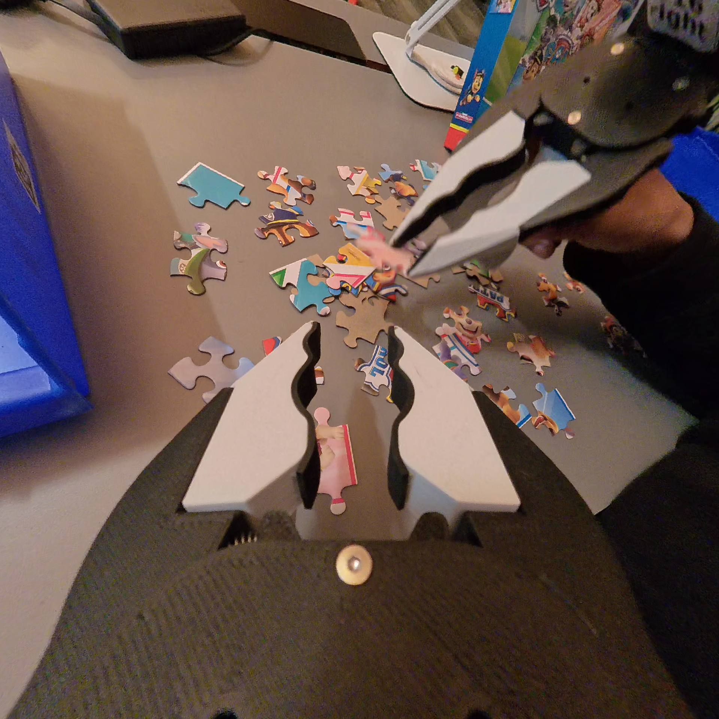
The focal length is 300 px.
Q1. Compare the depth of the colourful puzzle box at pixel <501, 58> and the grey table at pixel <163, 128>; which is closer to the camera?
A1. The grey table

